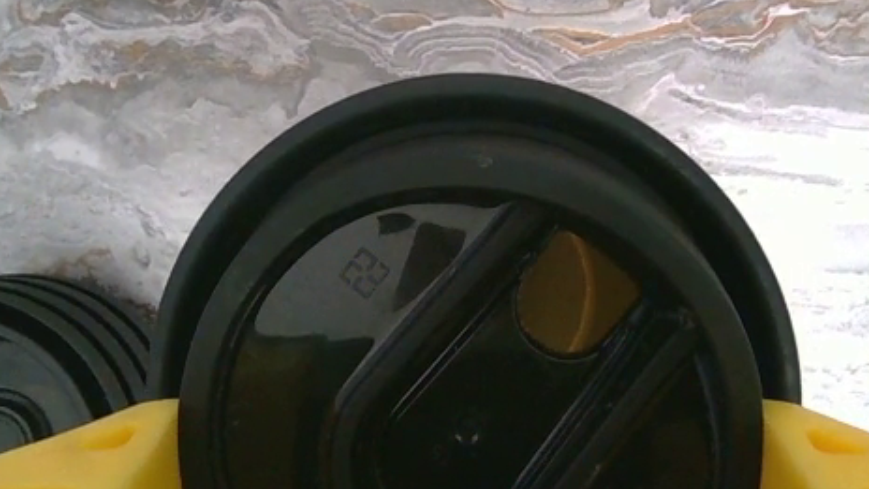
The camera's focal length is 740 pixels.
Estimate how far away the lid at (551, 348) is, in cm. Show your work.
Actual size ≈ 8.5 cm
Opposite edges: (154, 348), (791, 348)
Size in the image = 791 - 154 = 637 px
Distance = focal length · actual size / size in the image = 740 · 8.5 / 637 = 9.9 cm
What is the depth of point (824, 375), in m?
0.21
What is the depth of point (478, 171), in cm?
8.7
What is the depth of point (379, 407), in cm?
9.0
